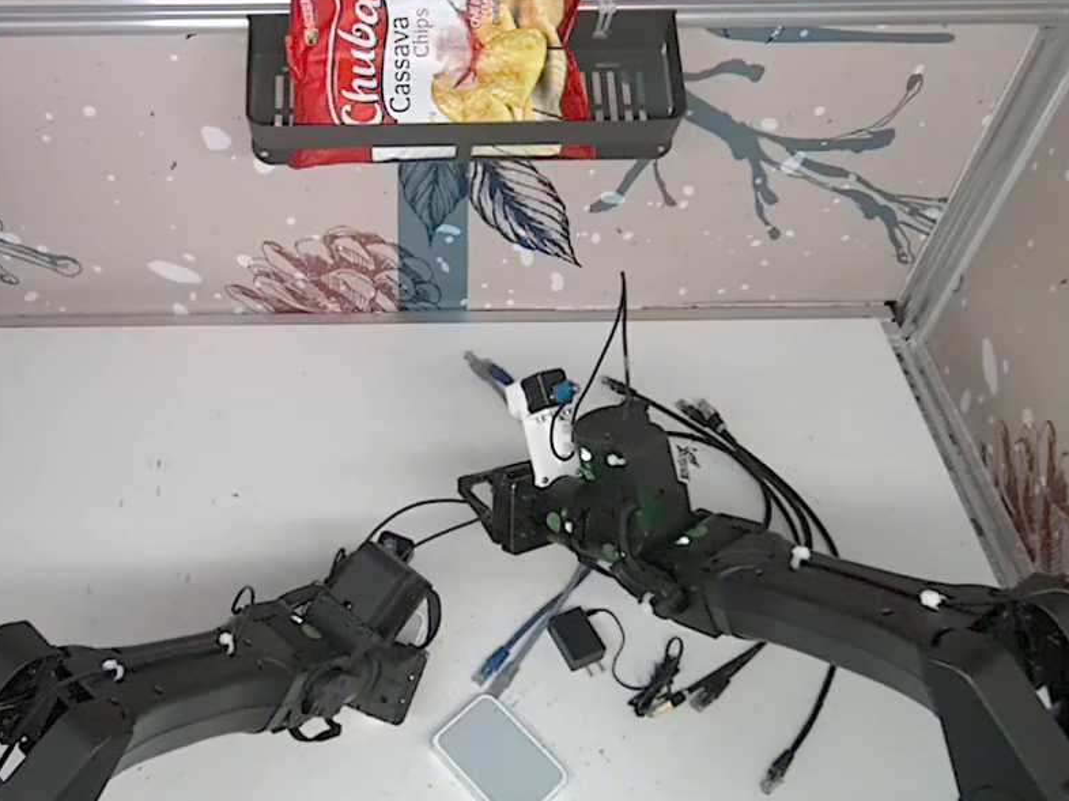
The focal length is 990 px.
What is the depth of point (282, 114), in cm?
96.2
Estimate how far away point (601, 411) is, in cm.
75.3
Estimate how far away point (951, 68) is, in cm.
104.1
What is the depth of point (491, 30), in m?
0.89
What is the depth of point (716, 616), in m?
0.66
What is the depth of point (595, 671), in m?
0.93
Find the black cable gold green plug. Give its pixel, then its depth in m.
(690, 410), 1.142 m
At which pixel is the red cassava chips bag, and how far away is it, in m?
(367, 41), 0.907 m
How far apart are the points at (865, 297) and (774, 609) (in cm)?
81.4
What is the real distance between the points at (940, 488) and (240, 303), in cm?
85.2
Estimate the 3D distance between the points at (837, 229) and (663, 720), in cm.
66.0
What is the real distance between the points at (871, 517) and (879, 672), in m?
0.56
